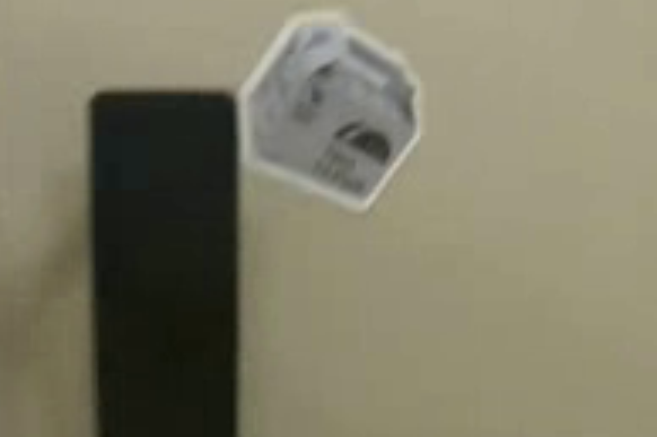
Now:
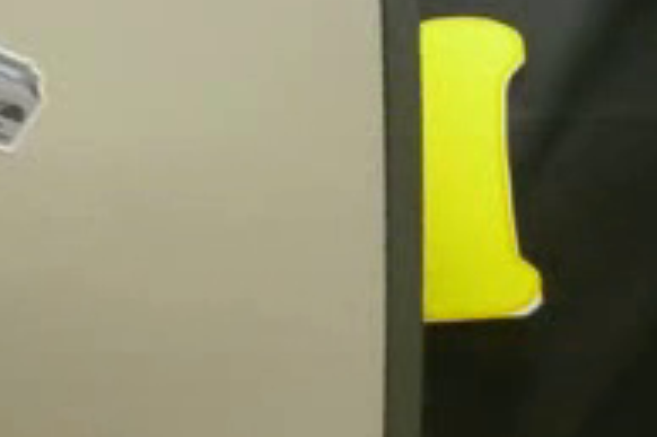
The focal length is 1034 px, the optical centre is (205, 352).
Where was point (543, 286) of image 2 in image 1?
out of view
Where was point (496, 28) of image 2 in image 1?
out of view
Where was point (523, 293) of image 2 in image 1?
out of view
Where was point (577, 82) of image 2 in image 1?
out of view
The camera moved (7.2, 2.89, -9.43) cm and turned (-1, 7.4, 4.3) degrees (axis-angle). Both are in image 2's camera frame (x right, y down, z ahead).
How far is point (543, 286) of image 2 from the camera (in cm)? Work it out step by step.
In image 1: out of view, so can't triangulate
Estimated depth: about 100.7 cm
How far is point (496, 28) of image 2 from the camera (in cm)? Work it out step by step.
In image 1: out of view, so can't triangulate
Estimated depth: about 93.4 cm
